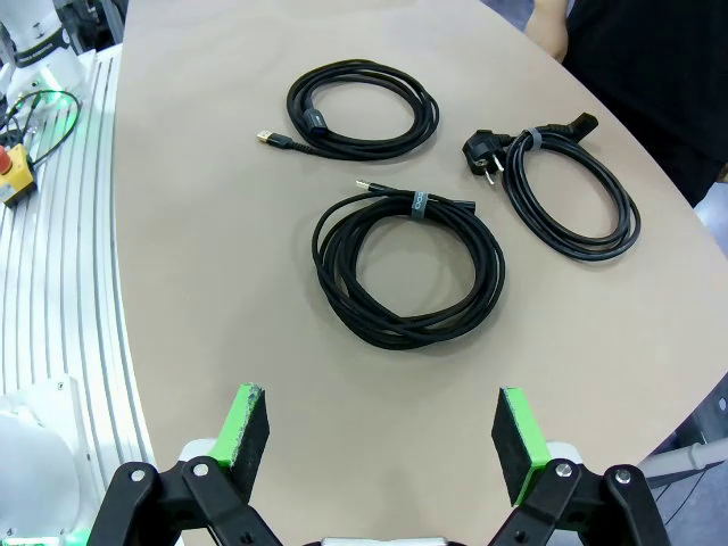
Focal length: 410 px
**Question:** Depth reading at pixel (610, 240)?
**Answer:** 33.4 cm

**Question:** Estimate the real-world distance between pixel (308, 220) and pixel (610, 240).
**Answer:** 27.5 cm

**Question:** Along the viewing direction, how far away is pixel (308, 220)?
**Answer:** 33.9 cm

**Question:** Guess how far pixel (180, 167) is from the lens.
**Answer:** 36.6 cm

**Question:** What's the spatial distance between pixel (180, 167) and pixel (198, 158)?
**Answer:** 2.0 cm

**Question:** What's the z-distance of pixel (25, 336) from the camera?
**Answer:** 42.0 cm

